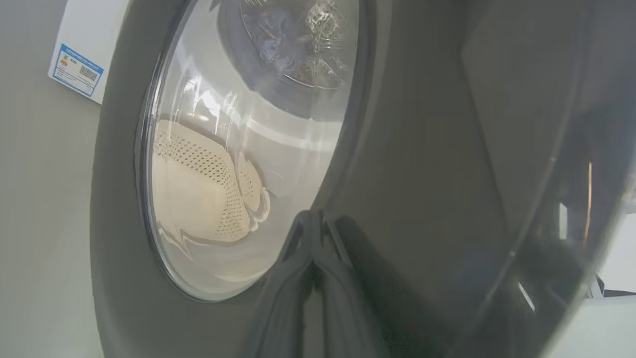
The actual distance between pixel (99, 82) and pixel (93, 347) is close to 16.4 in.
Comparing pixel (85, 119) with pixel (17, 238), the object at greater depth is pixel (85, 119).
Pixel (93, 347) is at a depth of 16.2 in.
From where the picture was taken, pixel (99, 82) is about 17.0 in away.
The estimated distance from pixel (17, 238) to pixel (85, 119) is 8.8 in.
